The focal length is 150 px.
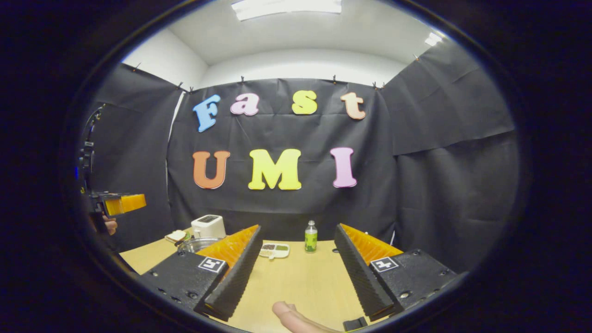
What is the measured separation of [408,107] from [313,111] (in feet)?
2.466

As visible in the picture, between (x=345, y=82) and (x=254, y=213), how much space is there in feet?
4.888

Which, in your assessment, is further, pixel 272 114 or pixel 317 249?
pixel 272 114

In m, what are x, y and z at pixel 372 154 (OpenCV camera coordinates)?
(0.558, -0.134, 1.016)

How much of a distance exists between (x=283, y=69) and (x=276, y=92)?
0.406 metres

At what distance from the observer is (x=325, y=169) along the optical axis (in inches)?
40.09

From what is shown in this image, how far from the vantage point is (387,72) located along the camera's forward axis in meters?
1.240

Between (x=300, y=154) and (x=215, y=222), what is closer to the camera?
(x=215, y=222)

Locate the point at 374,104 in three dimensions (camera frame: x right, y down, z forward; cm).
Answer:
(65.3, -63.6, 103.5)

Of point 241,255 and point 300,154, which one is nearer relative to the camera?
point 241,255

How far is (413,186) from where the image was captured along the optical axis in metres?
0.759

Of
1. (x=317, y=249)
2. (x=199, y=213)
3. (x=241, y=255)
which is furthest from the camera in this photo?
(x=199, y=213)

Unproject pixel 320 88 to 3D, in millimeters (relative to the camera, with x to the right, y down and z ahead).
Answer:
(195, -811, 1101)

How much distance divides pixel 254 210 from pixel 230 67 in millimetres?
1585

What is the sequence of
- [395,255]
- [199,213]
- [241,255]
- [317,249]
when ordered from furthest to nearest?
[199,213]
[317,249]
[241,255]
[395,255]

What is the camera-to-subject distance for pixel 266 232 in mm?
962

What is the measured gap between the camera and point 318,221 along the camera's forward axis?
0.976m

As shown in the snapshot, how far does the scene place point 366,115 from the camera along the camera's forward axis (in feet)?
3.440

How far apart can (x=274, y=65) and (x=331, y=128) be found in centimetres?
98.5

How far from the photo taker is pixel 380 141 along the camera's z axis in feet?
3.301

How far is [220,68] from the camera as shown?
104.3cm

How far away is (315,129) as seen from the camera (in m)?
1.059

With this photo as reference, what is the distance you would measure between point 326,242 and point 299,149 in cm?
72.7
